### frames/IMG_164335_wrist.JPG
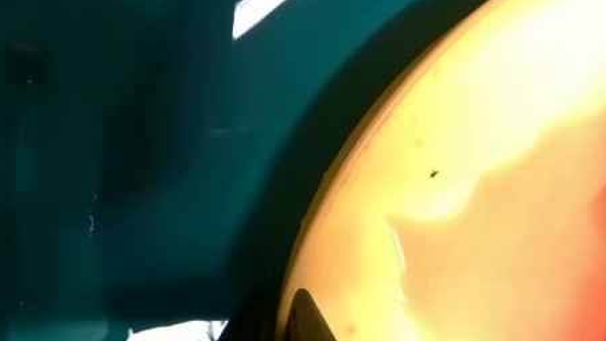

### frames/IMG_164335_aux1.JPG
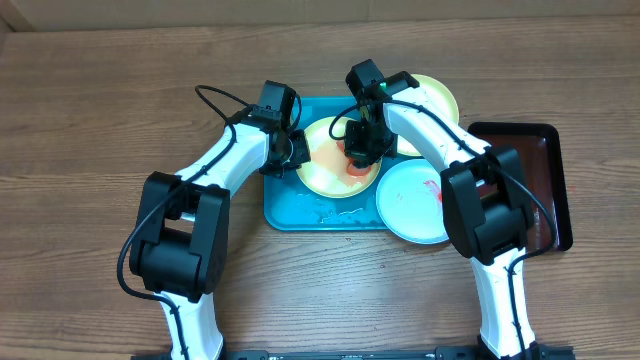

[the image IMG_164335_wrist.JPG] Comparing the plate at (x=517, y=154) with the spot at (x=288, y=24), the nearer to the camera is the spot at (x=288, y=24).
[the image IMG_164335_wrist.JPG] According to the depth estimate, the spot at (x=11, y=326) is 9 cm from the camera.
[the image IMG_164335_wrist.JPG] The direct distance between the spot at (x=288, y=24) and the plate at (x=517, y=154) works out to 7 cm.
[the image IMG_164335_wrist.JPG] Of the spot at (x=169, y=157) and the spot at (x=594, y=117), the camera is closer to the spot at (x=169, y=157).
